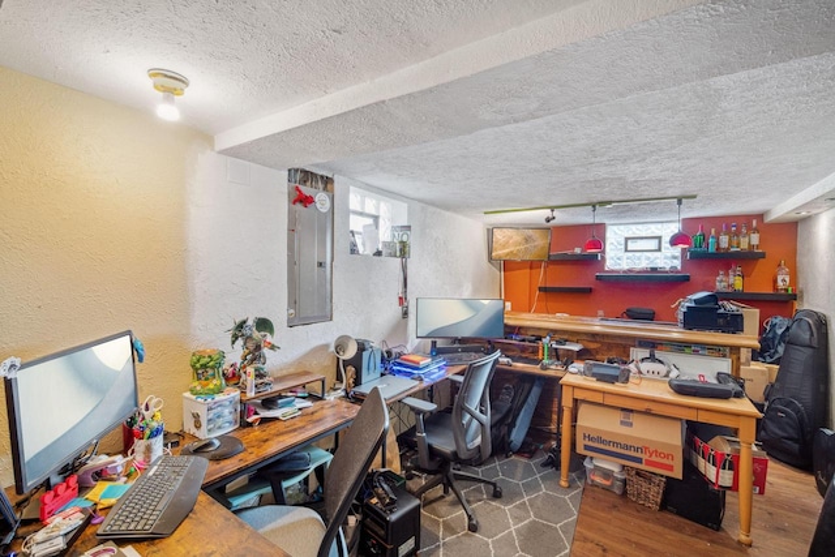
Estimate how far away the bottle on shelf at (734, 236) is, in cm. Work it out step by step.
Endpoints: (734, 222), (734, 250)
Real size ≈ 34.5 cm
Apparent size = 250 − 222 = 28 px
Focal length ≈ 360 px
Depth = focal length × real size / apparent size = 360 × 34.5 / 28 = 443.6 cm
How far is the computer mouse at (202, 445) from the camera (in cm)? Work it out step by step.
Endpoints: (189, 448), (220, 443)
Real size ≈ 12.9 cm
Apparent size = √((220 − 189)² + (448 − 443)²) = 31 px
Depth = focal length × real size / apparent size = 360 × 12.9 / 31 = 149.8 cm
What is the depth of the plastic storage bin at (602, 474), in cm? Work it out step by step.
Endpoints: (584, 464), (626, 481)
Real size ≈ 31.3 cm
Apparent size = √((626 − 584)² + (481 − 464)²) = 45 px
Depth = focal length × real size / apparent size = 360 × 31.3 / 45 = 250.4 cm
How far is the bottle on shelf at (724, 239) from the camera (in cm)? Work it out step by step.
Endpoints: (723, 223), (723, 251)
Real size ≈ 34.3 cm
Apparent size = 251 − 223 = 28 px
Depth = focal length × real size / apparent size = 360 × 34.3 / 28 = 441.0 cm
